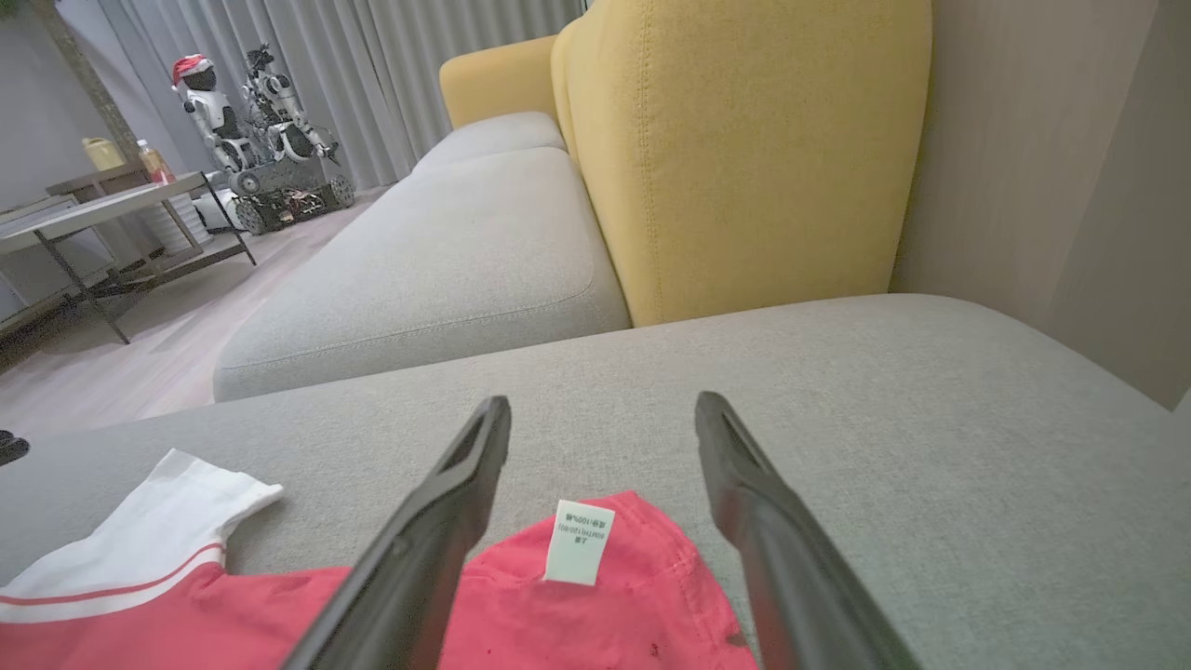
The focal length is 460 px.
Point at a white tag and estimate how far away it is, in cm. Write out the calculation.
Position in the image: (581, 522)
Endpoints: (570, 581), (587, 505)
Span in pixels = √((587 - 570)² + (581 - 505)²) = 78 px
True span ≈ 3.2 cm
Distance = focal length × true span / span in pixels = 460 × 3.2 / 78 = 18.9 cm
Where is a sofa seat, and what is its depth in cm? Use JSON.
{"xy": [465, 273], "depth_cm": 61.9}
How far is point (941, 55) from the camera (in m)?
0.421
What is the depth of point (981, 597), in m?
0.178
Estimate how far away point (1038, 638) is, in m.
0.164
